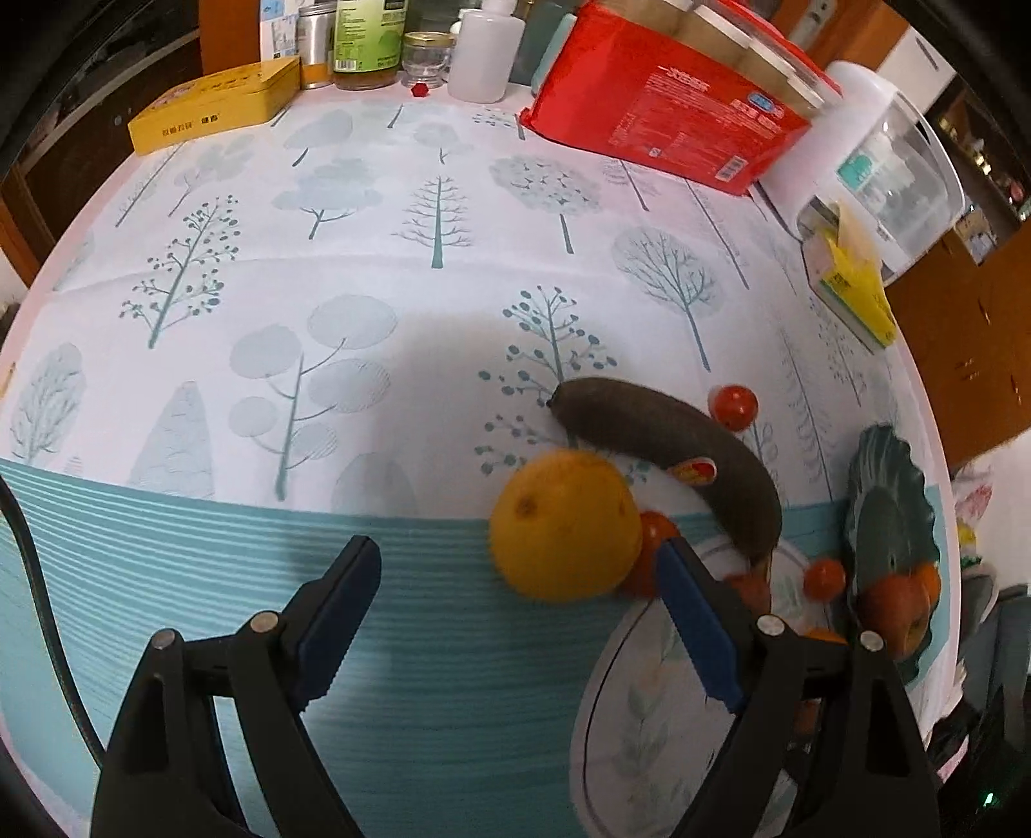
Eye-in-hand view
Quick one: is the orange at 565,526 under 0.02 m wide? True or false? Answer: false
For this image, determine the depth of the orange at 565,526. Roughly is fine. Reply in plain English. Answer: The orange at 565,526 sits 12 cm from the camera.
